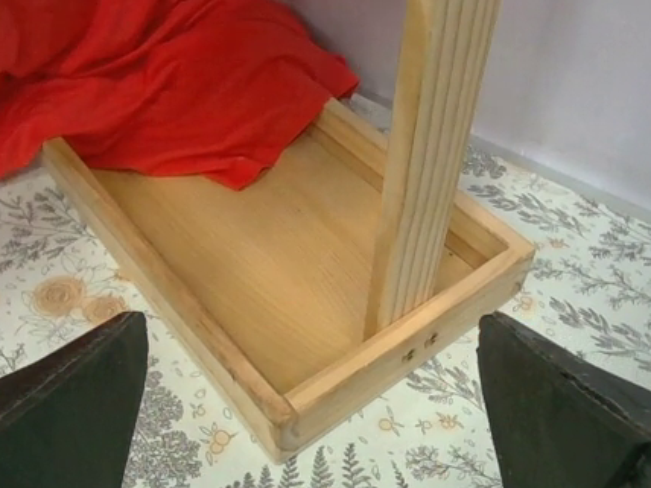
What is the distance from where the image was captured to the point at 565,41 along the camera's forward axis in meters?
0.57

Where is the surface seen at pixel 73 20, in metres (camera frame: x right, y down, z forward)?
(-0.227, -0.202, 0.590)

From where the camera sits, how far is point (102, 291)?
0.51m

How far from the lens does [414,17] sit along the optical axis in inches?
11.11

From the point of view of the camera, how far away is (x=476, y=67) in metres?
0.32

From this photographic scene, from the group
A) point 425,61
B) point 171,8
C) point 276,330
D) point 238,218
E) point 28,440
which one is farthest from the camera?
point 171,8

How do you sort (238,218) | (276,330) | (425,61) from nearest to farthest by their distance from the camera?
(425,61) → (276,330) → (238,218)

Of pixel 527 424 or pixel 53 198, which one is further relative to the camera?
pixel 53 198

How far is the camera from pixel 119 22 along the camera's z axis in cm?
61.1

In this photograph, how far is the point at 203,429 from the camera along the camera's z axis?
43.3 centimetres

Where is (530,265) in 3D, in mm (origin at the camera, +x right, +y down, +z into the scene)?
(153, 16, 496)

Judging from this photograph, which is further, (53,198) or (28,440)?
(53,198)

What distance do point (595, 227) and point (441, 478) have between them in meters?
0.28

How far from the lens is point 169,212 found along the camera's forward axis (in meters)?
0.56

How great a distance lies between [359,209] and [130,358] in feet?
1.47

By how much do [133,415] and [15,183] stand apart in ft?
1.70

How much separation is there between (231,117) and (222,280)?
17.4cm

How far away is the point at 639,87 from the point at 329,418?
0.38m

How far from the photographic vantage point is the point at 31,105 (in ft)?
1.88

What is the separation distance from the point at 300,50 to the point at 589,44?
0.852ft

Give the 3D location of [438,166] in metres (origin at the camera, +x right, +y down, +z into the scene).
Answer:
(0.060, -0.041, 0.352)

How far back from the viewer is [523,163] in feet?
2.09

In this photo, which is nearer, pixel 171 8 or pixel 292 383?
pixel 292 383
